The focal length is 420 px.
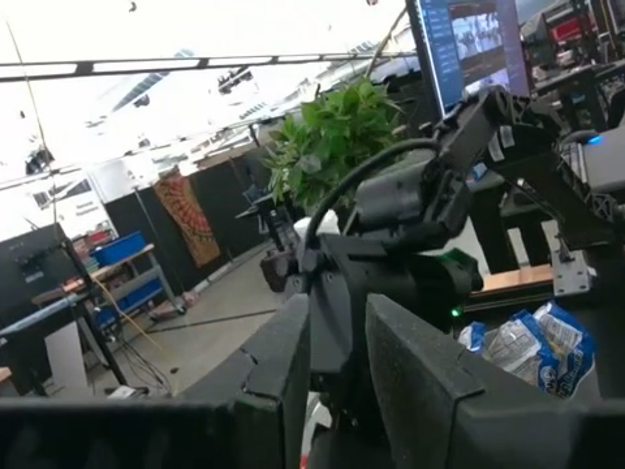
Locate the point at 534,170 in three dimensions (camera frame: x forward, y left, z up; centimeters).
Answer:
(49.1, -25.5, 7.4)

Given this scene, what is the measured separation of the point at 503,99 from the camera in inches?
15.56

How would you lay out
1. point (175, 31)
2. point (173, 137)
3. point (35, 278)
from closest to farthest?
1. point (35, 278)
2. point (175, 31)
3. point (173, 137)

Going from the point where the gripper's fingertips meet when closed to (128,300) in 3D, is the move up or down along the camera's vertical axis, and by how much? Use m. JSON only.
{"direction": "down", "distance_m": 0.676}

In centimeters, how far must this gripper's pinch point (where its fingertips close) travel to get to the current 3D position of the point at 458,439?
5.6

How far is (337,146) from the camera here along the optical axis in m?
0.586

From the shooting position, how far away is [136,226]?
16.124 ft

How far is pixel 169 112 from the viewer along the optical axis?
5.229m

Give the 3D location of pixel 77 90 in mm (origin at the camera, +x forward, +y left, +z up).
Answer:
(4568, 2600, 1592)

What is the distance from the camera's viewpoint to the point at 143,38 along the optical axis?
4.205 m

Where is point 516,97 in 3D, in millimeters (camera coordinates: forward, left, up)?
(413, -197, 133)

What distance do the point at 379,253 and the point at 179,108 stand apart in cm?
555.8

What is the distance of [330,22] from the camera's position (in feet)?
16.770

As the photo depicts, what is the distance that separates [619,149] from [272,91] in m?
4.889

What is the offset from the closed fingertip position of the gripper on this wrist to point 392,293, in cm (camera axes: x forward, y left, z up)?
(12.9, -3.8, -1.3)

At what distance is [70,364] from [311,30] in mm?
4337

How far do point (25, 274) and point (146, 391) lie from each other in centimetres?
115.4

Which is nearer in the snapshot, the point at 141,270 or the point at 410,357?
the point at 410,357

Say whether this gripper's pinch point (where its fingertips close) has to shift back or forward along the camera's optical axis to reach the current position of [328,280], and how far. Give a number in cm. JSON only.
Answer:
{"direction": "forward", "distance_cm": 12.6}

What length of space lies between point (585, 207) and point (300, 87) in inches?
211.79

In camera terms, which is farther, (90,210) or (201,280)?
(201,280)

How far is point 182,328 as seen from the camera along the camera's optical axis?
4.363 metres

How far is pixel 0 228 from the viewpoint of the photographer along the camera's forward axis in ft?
13.312

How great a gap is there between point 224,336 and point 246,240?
2188 mm

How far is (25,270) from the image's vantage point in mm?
2687

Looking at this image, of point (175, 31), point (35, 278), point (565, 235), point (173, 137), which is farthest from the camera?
point (173, 137)

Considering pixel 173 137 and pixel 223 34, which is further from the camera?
pixel 173 137
